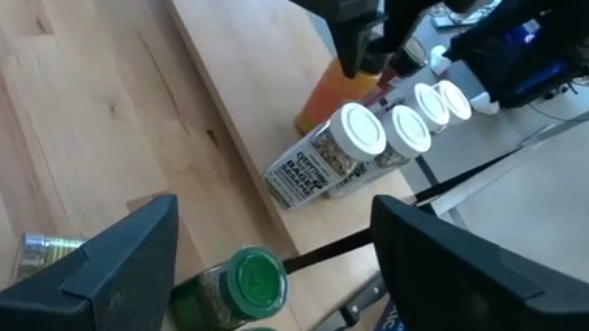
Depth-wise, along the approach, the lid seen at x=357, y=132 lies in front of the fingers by 20 cm.
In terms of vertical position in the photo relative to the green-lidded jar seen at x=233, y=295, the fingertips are further up.
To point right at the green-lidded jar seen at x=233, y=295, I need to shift 1 cm to the left and 12 cm down.
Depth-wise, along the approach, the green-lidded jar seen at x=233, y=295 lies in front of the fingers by 11 cm.
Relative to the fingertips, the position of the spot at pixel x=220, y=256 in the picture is lower.
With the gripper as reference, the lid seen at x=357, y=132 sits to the right.
